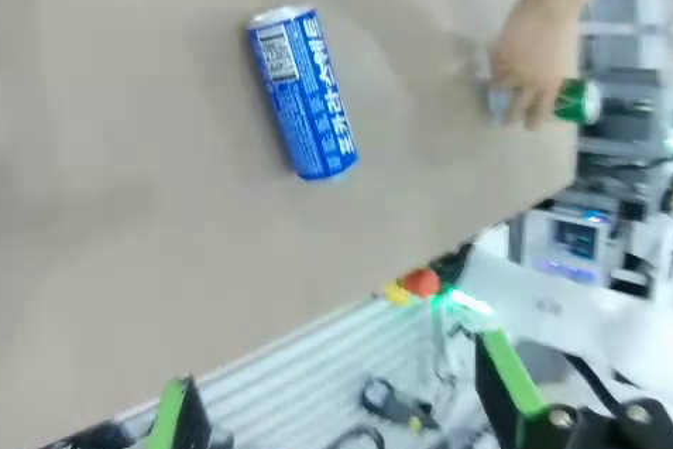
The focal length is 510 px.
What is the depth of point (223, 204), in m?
0.41
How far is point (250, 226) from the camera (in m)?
0.43
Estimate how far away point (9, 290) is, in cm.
29.4
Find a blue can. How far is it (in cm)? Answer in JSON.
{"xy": [287, 33], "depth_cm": 36.7}
